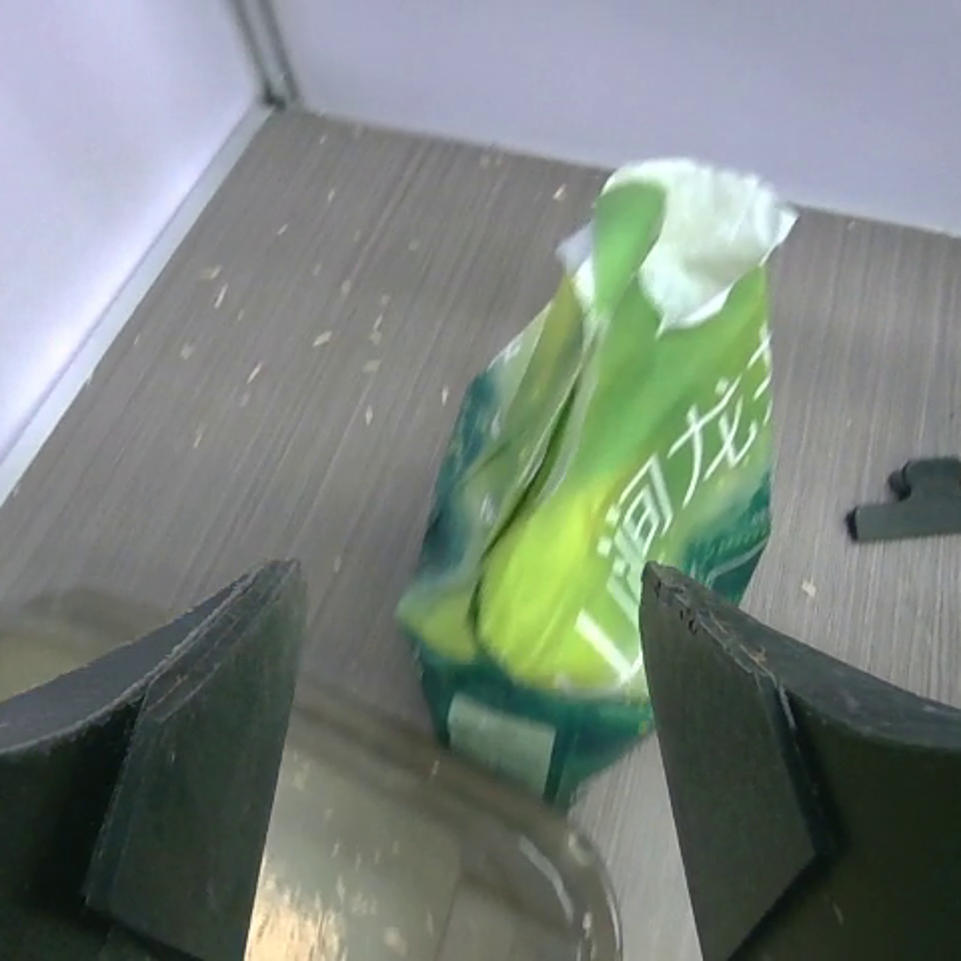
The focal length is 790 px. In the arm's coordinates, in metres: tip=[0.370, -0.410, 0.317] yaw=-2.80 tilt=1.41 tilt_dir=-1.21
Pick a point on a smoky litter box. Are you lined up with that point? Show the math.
Smoky litter box: pixel (403, 855)
Where the gripper would land if lowered straight down: (530, 786)
Gap right in the image ≈ -0.063 m
Gap up in the image ≈ -0.023 m
Image right, in the arm's axes = (cos(yaw), sin(yaw)) = (cos(-2.80), sin(-2.80)) = (-0.942, -0.335)
Image up, in the arm's axes = (-sin(yaw), cos(yaw)) = (0.335, -0.942)
Move = gap right · image right + gap up · image up = -0.063 · (-0.942, -0.335) + (-0.023) · (0.335, -0.942) = (0.052, 0.043) m
Target = tip + move = (0.370, -0.410) + (0.052, 0.043) = (0.422, -0.367) m
Distance to move = √(0.052² + 0.043²) = 0.067 m
Lined up (within 0.02 m)? 0.067 ≥ 0.02, so no
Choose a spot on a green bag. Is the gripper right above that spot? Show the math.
Green bag: pixel (609, 451)
Where the gripper would land if lowered straight down: (530, 786)
Gap right in the image ≈ 0.036 m
Gap up in the image ≈ 0.078 m
Image right, in the arm's axes = (cos(yaw), sin(yaw)) = (cos(-2.80), sin(-2.80)) = (-0.942, -0.335)
Image up, in the arm's axes = (-sin(yaw), cos(yaw)) = (0.335, -0.942)
Move = gap right · image right + gap up · image up = 0.036 · (-0.942, -0.335) + 0.078 · (0.335, -0.942) = (-0.008, -0.086) m
Target = tip + move = (0.370, -0.410) + (-0.008, -0.086) = (0.362, -0.496) m
Distance to move = √((-0.008)² + (-0.086)²) = 0.086 m
Lined up (within 0.02 m)? 0.086 ≥ 0.02, so no
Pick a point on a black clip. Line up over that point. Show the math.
Black clip: pixel (933, 509)
Where the gripper would land if lowered straight down: (530, 786)
Gap right in the image ≈ 0.238 m
Gap up in the image ≈ 0.155 m
Image right, in the arm's axes = (cos(yaw), sin(yaw)) = (cos(-2.80), sin(-2.80)) = (-0.942, -0.335)
Image up, in the arm's axes = (-sin(yaw), cos(yaw)) = (0.335, -0.942)
Move = gap right · image right + gap up · image up = 0.238 · (-0.942, -0.335) + 0.155 · (0.335, -0.942) = (-0.172, -0.226) m
Target = tip + move = (0.370, -0.410) + (-0.172, -0.226) = (0.198, -0.636) m
Distance to move = √((-0.172)² + (-0.226)²) = 0.284 m
Already lined up (within 0.02 m)? 0.284 ≥ 0.02, so no
